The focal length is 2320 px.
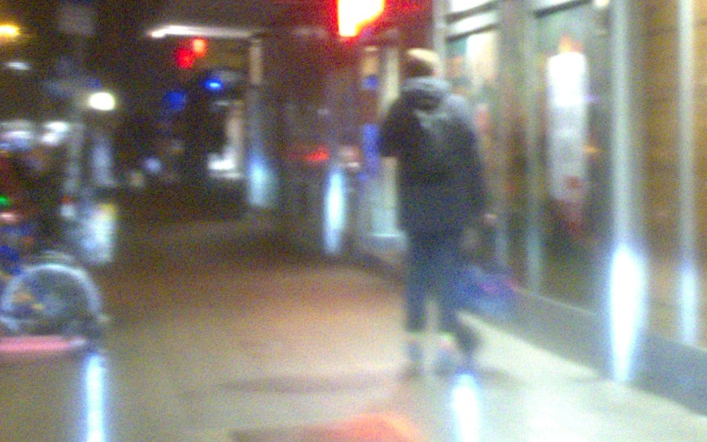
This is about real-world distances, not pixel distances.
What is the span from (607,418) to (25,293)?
678 cm

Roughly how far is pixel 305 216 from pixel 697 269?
84.3 feet

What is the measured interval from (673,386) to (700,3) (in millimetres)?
2104

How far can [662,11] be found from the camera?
12705mm

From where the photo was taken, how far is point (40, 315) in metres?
17.8

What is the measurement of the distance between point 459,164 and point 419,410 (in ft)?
6.74

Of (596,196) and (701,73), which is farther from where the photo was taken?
(596,196)

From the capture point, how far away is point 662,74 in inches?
502

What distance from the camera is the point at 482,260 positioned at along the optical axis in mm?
14165

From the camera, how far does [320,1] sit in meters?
29.1

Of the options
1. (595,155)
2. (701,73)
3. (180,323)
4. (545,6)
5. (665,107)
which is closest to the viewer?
(701,73)

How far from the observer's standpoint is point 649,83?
13032 mm

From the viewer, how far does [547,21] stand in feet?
52.5

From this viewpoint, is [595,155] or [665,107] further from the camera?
[595,155]

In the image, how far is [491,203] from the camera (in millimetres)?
14210

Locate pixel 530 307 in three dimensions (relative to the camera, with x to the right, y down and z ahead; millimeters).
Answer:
(1069, 521, 14008)

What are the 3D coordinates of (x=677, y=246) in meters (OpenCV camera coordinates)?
(1.76, 0.14, 12.54)

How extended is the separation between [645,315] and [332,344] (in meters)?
4.41

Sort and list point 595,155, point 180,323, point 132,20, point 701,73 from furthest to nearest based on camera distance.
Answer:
1. point 132,20
2. point 180,323
3. point 595,155
4. point 701,73

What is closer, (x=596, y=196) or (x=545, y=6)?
(x=596, y=196)

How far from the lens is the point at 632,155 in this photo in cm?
1304

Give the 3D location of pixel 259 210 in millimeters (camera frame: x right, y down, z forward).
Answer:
(-1755, -197, 43465)

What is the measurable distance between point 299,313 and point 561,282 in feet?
14.7
